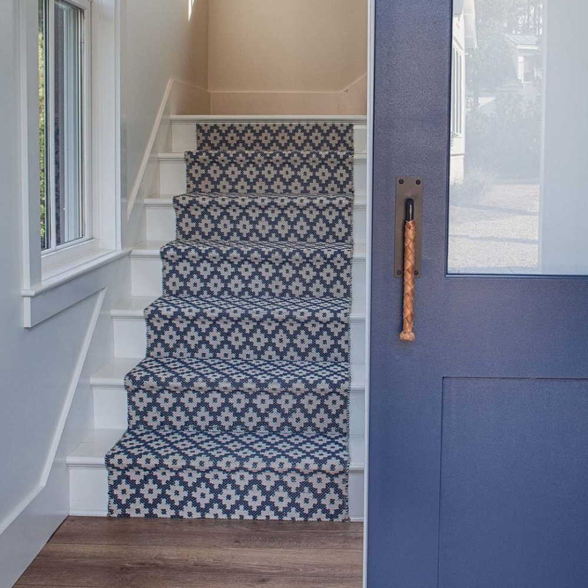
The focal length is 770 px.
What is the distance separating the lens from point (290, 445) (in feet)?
8.38

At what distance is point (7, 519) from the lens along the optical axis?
2.06 metres

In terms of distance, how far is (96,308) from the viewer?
2748mm

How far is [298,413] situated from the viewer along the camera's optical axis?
262 centimetres

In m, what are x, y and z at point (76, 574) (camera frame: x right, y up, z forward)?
(-0.60, -0.78, 2.13)

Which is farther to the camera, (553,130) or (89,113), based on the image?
(89,113)

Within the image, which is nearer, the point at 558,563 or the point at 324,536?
the point at 558,563

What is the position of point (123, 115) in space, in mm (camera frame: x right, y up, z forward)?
(-662, 694, 2996)

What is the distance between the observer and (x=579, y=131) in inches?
63.5

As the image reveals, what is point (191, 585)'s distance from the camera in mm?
2090

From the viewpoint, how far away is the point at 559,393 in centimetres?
167

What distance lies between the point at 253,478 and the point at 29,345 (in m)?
0.80

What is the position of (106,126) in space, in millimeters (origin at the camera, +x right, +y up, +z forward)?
(-710, 634, 2920)

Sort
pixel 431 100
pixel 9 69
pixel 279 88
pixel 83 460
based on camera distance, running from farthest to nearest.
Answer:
1. pixel 279 88
2. pixel 83 460
3. pixel 9 69
4. pixel 431 100

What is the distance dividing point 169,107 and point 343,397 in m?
1.99

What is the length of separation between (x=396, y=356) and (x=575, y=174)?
1.77 feet

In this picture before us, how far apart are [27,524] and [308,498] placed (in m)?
0.85

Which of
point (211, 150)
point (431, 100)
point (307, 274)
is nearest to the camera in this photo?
point (431, 100)

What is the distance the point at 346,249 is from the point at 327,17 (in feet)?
8.21

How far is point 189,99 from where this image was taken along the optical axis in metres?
4.39

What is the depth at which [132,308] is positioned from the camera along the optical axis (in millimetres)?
2922

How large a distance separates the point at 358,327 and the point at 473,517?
1.16 metres
